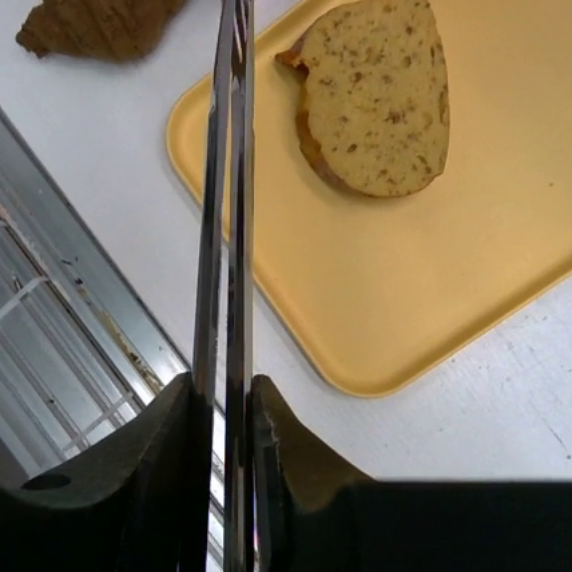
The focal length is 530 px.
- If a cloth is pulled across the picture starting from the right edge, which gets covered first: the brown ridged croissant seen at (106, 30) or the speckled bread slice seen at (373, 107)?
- The speckled bread slice.
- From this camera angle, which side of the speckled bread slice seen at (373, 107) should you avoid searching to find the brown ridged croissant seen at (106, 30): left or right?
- Right.
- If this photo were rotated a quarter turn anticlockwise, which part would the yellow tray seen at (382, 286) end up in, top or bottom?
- Top.
